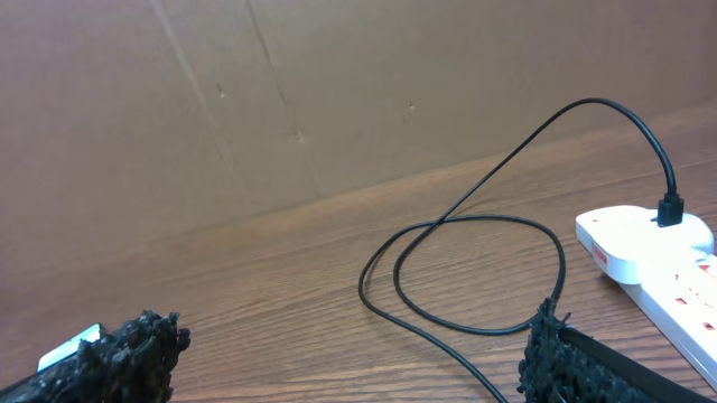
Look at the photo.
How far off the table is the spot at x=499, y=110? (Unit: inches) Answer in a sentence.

Measured up from the table, the spot at x=499, y=110 is at 2.7 inches.

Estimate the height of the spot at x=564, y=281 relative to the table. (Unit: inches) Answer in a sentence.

Measured up from the table, the spot at x=564, y=281 is at 0.0 inches.

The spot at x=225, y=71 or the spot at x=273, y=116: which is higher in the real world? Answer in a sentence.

The one that's higher is the spot at x=225, y=71.

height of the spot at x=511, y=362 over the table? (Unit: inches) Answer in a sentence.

The spot at x=511, y=362 is 0.0 inches above the table.

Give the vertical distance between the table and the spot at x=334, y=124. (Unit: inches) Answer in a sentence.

Measured up from the table, the spot at x=334, y=124 is at 4.7 inches.

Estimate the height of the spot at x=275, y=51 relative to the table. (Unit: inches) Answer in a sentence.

The spot at x=275, y=51 is 10.0 inches above the table.

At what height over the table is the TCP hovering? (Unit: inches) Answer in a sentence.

The tool tip's height over the table is 7.3 inches.

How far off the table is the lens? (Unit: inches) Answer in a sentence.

The camera is 10.1 inches above the table.

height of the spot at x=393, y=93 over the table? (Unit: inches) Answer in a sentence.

Relative to the table, the height of the spot at x=393, y=93 is 5.5 inches.

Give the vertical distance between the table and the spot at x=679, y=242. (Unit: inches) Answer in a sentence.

Measured up from the table, the spot at x=679, y=242 is at 2.1 inches.

